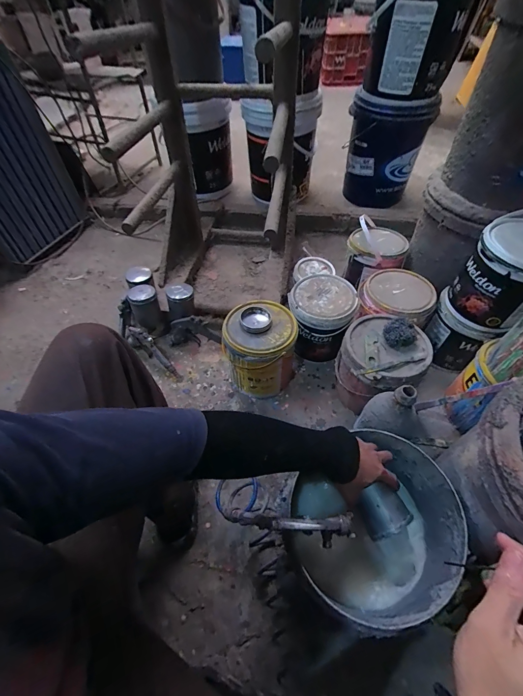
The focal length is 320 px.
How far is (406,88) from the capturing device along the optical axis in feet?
3.59

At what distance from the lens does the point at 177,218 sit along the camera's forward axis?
110.1cm

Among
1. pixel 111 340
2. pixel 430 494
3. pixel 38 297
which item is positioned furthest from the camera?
pixel 38 297

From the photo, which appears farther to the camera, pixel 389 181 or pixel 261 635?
pixel 389 181

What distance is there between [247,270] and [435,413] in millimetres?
805

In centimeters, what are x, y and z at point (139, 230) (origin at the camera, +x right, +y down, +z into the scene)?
(-53.0, -50.9, 139.0)

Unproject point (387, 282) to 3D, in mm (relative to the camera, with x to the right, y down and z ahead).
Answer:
(346, -179, 879)

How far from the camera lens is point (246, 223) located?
1.46 metres

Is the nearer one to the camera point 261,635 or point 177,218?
point 261,635

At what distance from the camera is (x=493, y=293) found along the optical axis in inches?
27.18

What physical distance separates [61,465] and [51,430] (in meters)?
0.03

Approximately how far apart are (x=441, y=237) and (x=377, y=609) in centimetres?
84.4

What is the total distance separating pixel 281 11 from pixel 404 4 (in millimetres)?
497

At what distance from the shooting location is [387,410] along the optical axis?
56.4 cm

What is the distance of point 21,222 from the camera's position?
1.33 meters

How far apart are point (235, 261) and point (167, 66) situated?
0.62 m

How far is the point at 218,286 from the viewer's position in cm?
118.9

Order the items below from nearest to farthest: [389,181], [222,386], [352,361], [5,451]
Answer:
[5,451]
[352,361]
[222,386]
[389,181]

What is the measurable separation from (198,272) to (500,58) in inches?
38.48

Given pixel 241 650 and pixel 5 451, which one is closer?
pixel 5 451

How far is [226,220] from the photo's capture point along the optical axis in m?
1.45

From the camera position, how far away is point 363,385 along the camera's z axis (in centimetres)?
75.0

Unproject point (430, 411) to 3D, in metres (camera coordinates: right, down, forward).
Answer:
(0.451, 0.168, 0.852)
